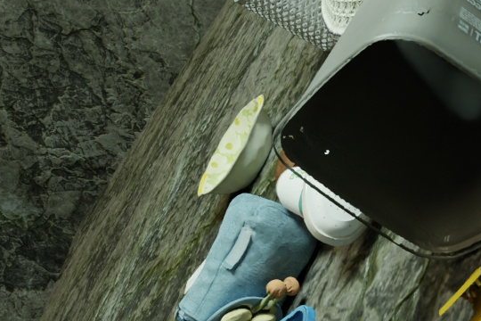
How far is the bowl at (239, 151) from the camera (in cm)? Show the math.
Opposite edges: (261, 95), (205, 195)
Physical size ≈ 20.2 cm
Apparent size = √((261 - 205)² + (195 - 95)²) = 115 px
Focal length ≈ 820 px
Distance from the camera = focal length · physical size / apparent size = 820 · 20.2 / 115 = 144.0 cm
